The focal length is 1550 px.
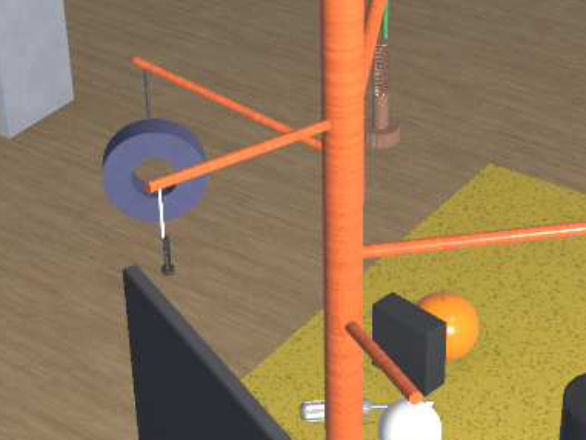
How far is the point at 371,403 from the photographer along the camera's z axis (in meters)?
1.354

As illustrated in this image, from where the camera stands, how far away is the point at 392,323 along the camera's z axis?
135.0cm

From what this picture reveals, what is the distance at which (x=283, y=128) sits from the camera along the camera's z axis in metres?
0.983

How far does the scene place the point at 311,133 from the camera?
0.938m

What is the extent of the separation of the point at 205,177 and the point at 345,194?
0.122 meters

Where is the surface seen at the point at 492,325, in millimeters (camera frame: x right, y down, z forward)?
(183, 96, 1443)

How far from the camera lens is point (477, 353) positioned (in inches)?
55.51

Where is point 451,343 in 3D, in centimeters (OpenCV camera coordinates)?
(13.8, 10.8, 136.9)

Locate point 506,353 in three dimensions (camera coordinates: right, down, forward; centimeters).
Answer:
(19.1, 11.9, 141.0)

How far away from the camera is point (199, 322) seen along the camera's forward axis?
2.939 m

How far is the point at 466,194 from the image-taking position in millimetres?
1627

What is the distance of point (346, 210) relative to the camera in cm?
97.9

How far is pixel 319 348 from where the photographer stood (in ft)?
4.653
